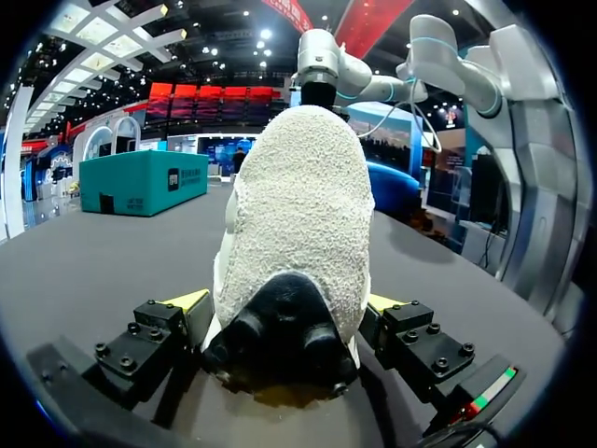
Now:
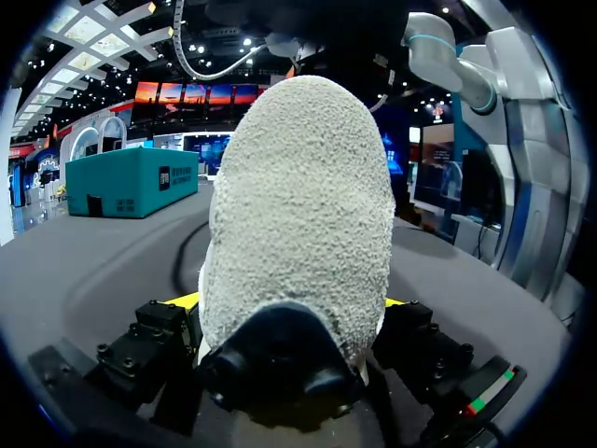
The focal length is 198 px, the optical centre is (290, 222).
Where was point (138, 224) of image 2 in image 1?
[147, 222]
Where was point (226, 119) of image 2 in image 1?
[240, 121]
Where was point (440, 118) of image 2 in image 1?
[453, 122]
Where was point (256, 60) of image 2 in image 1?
[270, 62]
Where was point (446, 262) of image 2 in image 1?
[443, 267]
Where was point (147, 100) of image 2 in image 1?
[162, 101]
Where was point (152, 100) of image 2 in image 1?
[166, 101]
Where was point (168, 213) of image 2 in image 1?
[176, 213]
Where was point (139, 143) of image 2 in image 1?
[152, 143]
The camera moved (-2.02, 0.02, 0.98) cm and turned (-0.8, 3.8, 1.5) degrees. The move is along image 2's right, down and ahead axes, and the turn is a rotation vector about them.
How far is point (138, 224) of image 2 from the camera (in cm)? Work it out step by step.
Match in image 1: (147, 222)
Lens distortion: too large to triangulate
Estimated depth: about 27.9 cm
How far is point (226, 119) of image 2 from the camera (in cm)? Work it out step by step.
Match in image 1: (240, 121)
Lens distortion: too large to triangulate
Estimated depth: about 511.0 cm
